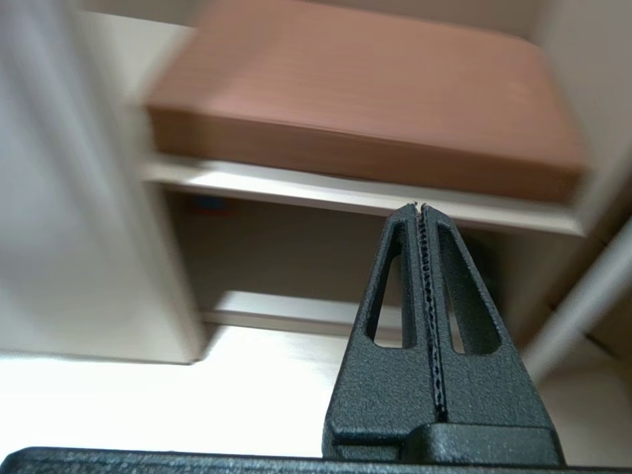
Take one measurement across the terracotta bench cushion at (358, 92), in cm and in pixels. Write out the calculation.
True span ≈ 66.1 cm
Endpoints: (167, 68), (570, 119)
Apparent span = sqrt((570 - 167)^2 + (119 - 68)^2) = 406 px
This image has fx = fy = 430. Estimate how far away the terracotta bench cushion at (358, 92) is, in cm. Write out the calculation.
Distance = focal length * true span / apparent span = 430 * 66.1 / 406 = 70.0 cm
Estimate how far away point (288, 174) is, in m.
0.68
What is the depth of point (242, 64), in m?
0.70
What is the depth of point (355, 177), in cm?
69.3
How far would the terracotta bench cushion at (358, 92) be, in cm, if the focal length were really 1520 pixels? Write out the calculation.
Distance = focal length * true span / apparent span = 1520 * 66.1 / 406 = 247.5 cm
